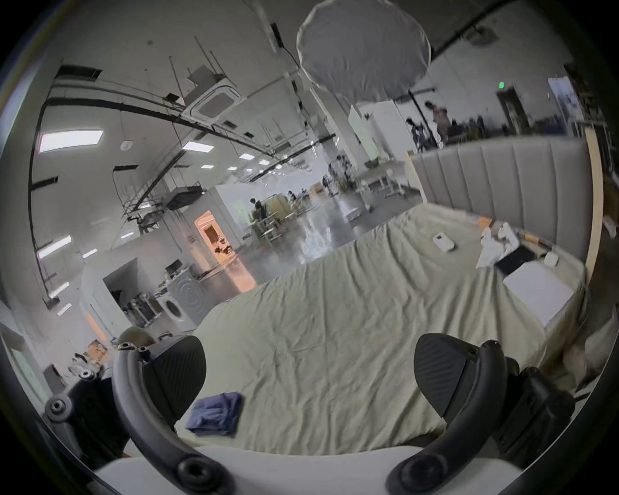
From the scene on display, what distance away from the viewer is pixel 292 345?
627 mm

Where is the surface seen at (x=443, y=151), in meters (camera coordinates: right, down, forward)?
(0.671, -0.481, 0.694)

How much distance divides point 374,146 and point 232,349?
13.664ft

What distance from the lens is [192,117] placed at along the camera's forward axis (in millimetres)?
2433

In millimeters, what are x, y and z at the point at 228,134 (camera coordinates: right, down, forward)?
(-2728, -3799, 5140)

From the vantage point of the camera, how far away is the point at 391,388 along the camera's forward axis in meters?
0.32

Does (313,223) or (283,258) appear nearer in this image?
(283,258)

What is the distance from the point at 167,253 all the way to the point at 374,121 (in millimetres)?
8531

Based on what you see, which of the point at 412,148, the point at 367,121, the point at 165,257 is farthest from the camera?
the point at 165,257

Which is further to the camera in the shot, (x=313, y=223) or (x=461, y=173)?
(x=313, y=223)

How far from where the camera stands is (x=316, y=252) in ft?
9.77

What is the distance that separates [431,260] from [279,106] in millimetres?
8497

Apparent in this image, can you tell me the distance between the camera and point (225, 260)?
7074mm

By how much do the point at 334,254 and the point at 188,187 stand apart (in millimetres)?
7402

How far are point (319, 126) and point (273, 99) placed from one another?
2.20 m

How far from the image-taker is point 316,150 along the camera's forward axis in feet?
23.12

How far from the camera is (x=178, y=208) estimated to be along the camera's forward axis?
21.015ft

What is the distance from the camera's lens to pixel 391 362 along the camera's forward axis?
0.39m

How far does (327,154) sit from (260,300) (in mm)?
7166

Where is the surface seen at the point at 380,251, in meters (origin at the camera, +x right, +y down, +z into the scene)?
(0.363, 0.023, 0.906)

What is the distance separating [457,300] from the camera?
41.3cm

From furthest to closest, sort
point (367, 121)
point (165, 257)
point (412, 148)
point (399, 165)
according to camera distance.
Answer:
point (165, 257) → point (367, 121) → point (399, 165) → point (412, 148)

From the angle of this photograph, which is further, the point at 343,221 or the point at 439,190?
the point at 343,221
